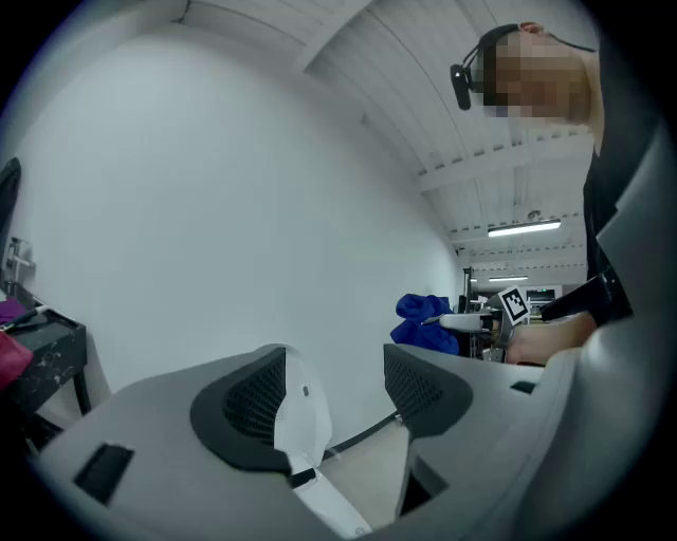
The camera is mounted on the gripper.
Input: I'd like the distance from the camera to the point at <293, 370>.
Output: 48.1 centimetres.
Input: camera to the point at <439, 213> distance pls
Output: 238.5 centimetres.
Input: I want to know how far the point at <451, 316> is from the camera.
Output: 22.6 centimetres.
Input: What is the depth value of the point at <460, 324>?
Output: 21.4 centimetres.
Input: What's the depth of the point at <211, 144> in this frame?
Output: 43.8 centimetres.
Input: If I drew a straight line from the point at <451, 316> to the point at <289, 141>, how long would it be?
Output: 99.6 centimetres.
